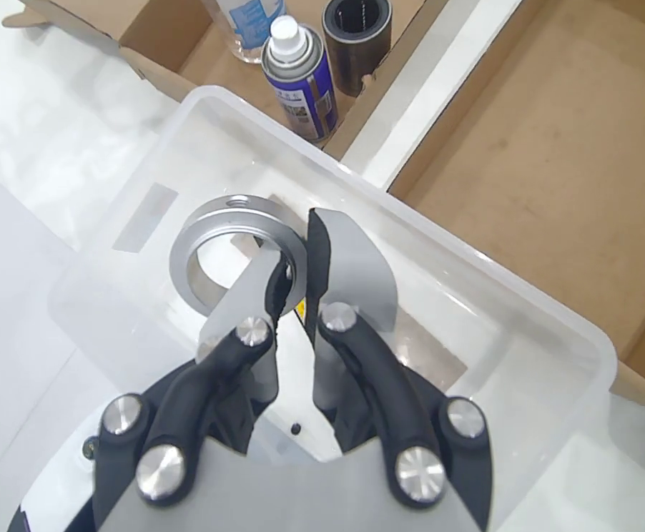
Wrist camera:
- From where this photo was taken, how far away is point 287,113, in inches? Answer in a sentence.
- From the lens, point 287,113 is about 10.3 inches away.
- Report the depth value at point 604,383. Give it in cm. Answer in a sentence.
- Point 604,383 sits 17.3 centimetres from the camera.
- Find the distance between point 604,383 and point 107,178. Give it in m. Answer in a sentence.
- Point 604,383 and point 107,178 sit about 0.423 metres from each other.
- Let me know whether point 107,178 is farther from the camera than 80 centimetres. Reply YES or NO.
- NO
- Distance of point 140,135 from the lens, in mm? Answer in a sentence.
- Relative to the camera, point 140,135 sits at a depth of 332 millimetres.
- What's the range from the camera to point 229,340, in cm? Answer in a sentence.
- The range from the camera to point 229,340 is 8.3 centimetres.
